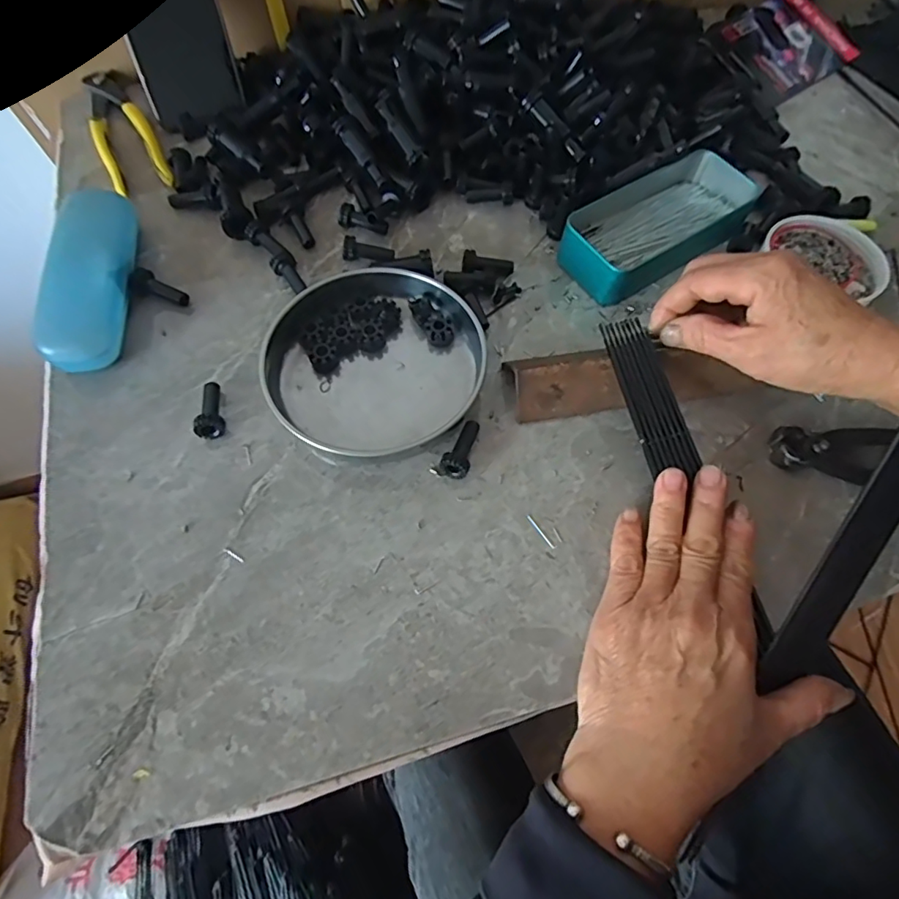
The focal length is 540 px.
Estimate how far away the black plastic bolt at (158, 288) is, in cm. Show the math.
Edge pixels: (129, 278), (189, 295)
Actual size ≈ 4.4 cm
Size in the image = √((189 - 129)² + (295 - 278)²) = 62 px
Depth = focal length × actual size / size in the image = 540 × 4.4 / 62 = 38.3 cm
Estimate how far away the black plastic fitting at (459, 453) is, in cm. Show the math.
Edge pixels: (469, 420), (454, 479)
Actual size ≈ 3.8 cm
Size in the image = √((469 - 454)² + (479 - 420)²) = 61 px
Depth = focal length × actual size / size in the image = 540 × 3.8 / 61 = 33.6 cm
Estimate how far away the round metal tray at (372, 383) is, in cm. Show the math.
Edge pixels: (259, 363), (486, 363)
Actual size ≈ 15.1 cm
Size in the image = 486 - 259 = 227 px
Depth = focal length × actual size / size in the image = 540 × 15.1 / 227 = 35.9 cm
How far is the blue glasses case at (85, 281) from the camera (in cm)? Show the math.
Edge pixels: (99, 189), (70, 373)
Actual size ≈ 13.1 cm
Size in the image = √((99 - 70)² + (373 - 189)²) = 186 px
Depth = focal length × actual size / size in the image = 540 × 13.1 / 186 = 38.0 cm
